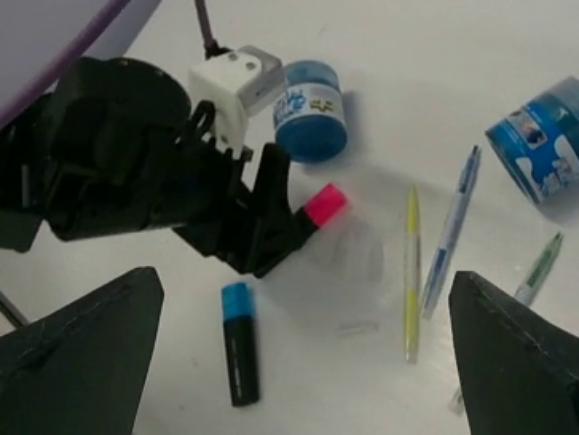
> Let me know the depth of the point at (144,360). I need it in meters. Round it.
The point at (144,360) sits about 0.14 meters away.
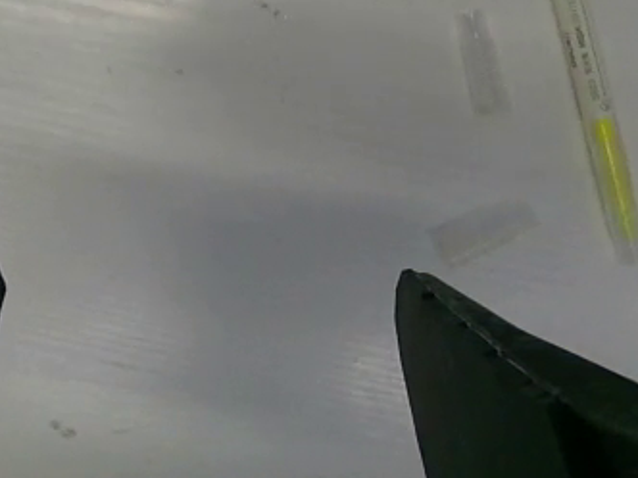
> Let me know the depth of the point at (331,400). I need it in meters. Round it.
The point at (331,400) sits about 0.27 meters away.
